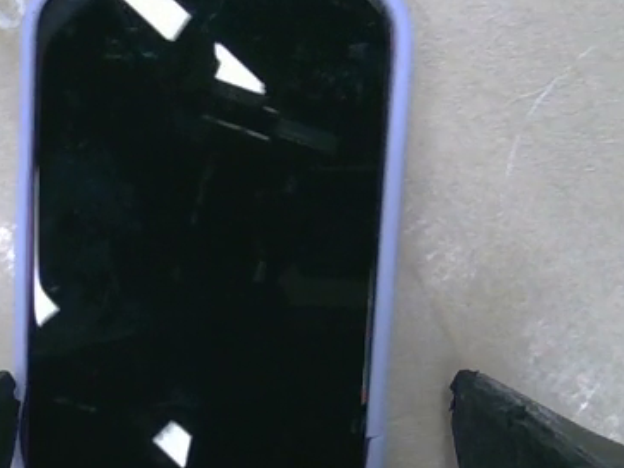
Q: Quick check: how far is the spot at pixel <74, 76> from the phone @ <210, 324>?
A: Looks like 2.2 inches.
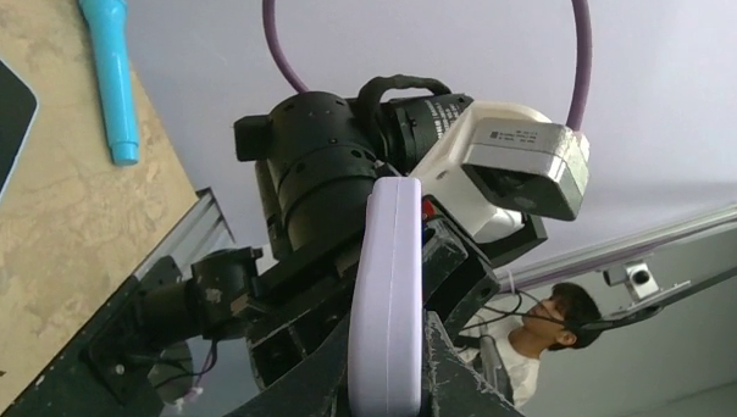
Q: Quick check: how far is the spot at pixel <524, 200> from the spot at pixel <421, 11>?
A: Looks like 23.2 inches.
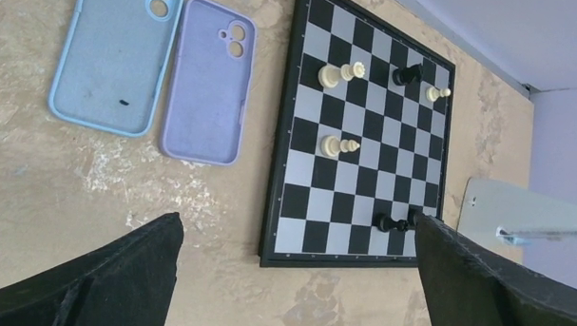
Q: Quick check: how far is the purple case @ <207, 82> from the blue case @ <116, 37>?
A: Looks like 3.4 inches.
